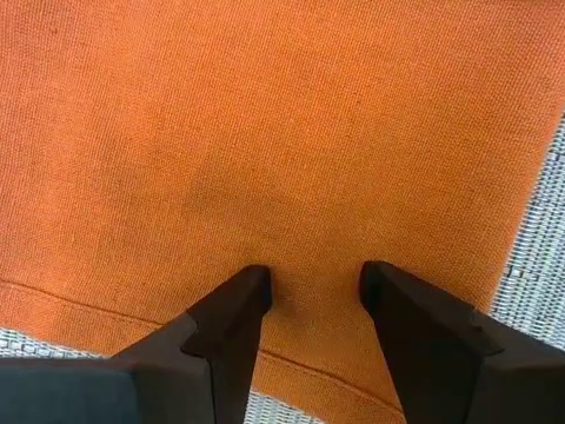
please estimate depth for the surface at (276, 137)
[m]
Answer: about 0.106 metres
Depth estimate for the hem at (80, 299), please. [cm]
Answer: about 11.8 centimetres
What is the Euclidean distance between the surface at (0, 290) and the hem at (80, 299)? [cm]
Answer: about 2.7 centimetres
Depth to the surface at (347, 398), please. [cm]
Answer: about 11.3 centimetres
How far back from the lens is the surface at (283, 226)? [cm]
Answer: about 10.9 centimetres
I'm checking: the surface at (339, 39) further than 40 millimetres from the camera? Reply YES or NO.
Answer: YES
